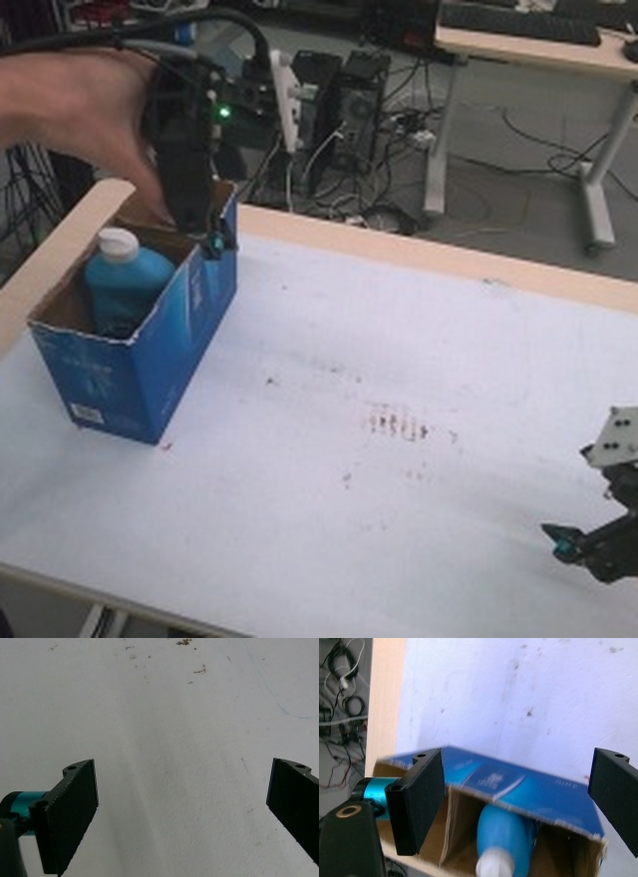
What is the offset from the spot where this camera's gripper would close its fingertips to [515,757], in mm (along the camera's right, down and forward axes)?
(42, -6, 244)

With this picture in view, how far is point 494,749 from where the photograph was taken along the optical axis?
0.366m

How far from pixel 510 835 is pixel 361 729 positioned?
4.223 feet

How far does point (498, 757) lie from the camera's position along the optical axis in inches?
14.39

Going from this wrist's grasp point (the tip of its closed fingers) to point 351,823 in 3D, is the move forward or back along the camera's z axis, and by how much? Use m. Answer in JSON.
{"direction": "back", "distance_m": 0.048}

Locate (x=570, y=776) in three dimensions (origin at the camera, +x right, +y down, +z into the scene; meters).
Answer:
(0.146, 0.031, 0.328)

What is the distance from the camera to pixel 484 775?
0.261 meters

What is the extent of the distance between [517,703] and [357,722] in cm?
119.7

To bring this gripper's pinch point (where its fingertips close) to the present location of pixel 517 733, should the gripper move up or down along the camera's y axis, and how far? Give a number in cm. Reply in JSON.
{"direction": "up", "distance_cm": 4.6}

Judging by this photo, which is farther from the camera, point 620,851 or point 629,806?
point 620,851

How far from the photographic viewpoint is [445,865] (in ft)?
0.833

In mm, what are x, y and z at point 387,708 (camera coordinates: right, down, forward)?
(-180, -98, 445)

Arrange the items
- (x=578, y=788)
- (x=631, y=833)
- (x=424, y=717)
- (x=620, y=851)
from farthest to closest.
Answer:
(x=424, y=717)
(x=620, y=851)
(x=578, y=788)
(x=631, y=833)

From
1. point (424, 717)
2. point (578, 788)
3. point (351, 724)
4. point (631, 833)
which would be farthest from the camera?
point (351, 724)

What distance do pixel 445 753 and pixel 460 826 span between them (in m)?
0.121

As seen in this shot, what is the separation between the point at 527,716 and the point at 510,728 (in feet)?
0.109

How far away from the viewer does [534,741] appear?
13.39 inches

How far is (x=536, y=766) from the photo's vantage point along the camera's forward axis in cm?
34.5

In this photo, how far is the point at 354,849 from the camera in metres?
0.054

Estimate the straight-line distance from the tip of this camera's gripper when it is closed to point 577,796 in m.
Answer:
0.179

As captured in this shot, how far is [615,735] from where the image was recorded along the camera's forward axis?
0.297m

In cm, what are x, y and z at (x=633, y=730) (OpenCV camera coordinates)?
(22.1, -3.9, 28.8)

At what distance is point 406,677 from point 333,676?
112.8 cm

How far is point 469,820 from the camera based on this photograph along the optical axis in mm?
294

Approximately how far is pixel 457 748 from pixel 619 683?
0.270 metres

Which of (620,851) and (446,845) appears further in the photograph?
(620,851)

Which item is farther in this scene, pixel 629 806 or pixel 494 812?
pixel 494 812
